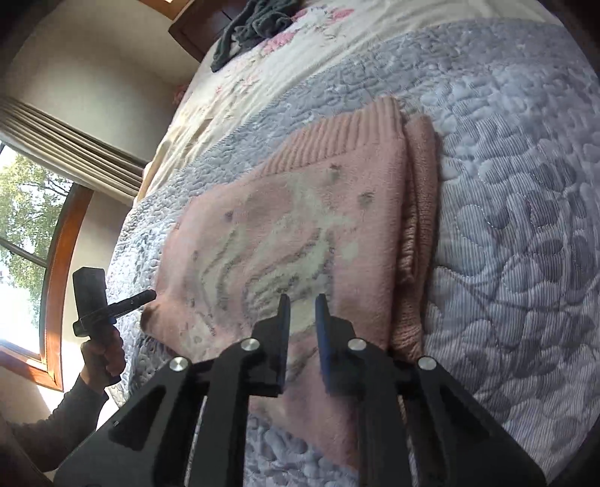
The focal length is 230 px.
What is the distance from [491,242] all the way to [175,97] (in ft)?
7.130

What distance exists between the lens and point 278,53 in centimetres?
49.0

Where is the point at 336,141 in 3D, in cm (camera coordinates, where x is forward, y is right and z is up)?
(17.8, 3.0, 8.8)

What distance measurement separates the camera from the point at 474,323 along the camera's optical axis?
3.52 inches

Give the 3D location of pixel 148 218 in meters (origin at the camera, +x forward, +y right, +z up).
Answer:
(0.619, -0.490, 0.086)

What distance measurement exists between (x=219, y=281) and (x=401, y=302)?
0.536 ft

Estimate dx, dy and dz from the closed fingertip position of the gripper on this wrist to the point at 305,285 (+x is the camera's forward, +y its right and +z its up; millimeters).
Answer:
(19, 2, 10)

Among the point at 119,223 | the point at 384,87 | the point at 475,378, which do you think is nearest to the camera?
the point at 475,378

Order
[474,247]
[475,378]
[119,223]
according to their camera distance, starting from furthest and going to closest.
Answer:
[119,223]
[474,247]
[475,378]

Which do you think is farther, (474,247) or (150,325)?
(150,325)

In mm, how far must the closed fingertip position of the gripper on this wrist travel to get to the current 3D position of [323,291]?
17

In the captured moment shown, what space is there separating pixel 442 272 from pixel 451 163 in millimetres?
76

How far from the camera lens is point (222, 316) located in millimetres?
196

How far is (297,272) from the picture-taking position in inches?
6.12

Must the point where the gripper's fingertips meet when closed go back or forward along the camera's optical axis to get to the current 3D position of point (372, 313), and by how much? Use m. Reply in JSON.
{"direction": "back", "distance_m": 0.021}

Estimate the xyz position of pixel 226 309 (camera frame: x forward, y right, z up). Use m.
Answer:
(0.192, -0.066, -0.058)

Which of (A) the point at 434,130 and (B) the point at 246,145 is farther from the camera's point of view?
(B) the point at 246,145

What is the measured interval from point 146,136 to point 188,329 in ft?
6.214

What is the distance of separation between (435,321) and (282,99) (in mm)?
410

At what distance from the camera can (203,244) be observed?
0.244 m

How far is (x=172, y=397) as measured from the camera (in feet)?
0.163

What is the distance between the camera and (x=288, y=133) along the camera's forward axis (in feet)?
0.979

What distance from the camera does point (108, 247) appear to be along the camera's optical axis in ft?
3.871

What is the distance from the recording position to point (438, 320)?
103mm

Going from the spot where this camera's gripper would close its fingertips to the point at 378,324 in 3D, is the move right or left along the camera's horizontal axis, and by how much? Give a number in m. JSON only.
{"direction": "right", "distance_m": 0.037}

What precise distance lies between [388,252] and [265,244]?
10.4cm

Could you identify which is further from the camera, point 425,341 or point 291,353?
point 291,353
